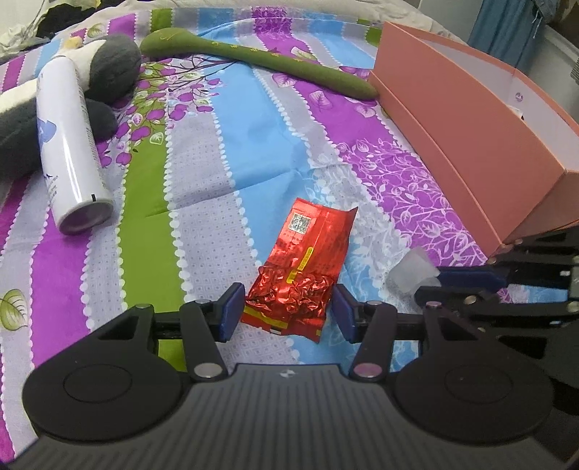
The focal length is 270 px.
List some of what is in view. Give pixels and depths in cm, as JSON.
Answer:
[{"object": "red foil packet", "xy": [300, 268], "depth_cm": 16.3}, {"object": "long green plush", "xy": [261, 58], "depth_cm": 35.1}, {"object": "white spray can", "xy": [69, 145], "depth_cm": 16.7}, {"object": "pink open box", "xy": [481, 145], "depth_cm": 18.5}]

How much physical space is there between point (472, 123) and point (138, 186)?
0.312m

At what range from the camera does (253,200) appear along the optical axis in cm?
21.8

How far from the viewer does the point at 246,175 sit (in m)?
0.228

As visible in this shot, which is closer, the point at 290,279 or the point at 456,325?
the point at 456,325

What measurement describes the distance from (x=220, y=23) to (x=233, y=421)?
634mm

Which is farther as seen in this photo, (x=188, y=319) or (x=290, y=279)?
(x=290, y=279)

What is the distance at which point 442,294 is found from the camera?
0.144 metres

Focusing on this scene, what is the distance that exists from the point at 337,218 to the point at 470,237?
12.4 centimetres

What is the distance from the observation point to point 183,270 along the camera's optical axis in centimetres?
17.8

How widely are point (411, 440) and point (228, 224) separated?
18.9 cm

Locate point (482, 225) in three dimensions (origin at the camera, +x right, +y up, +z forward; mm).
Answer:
(171, 2, 196)

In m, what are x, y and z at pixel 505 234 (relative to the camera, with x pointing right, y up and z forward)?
(0.179, -0.005, 0.172)

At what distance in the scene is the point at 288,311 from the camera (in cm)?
15.2

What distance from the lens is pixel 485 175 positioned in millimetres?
187

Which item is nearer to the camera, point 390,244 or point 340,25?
point 390,244

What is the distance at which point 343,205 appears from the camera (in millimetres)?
226

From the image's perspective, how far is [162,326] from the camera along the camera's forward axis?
8.0cm
